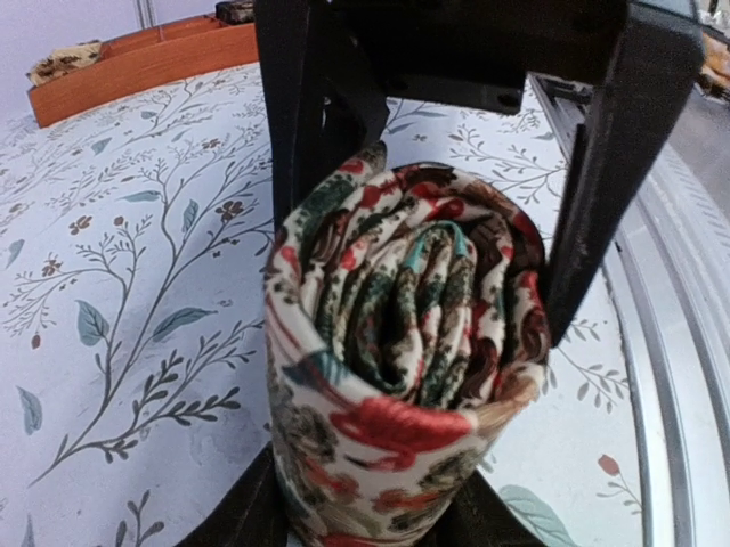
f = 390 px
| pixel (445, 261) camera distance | 3.3 in |
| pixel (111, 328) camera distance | 5.3 in |
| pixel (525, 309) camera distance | 2.9 in |
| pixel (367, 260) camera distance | 3.2 in |
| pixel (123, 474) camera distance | 3.7 in |
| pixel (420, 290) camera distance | 3.2 in |
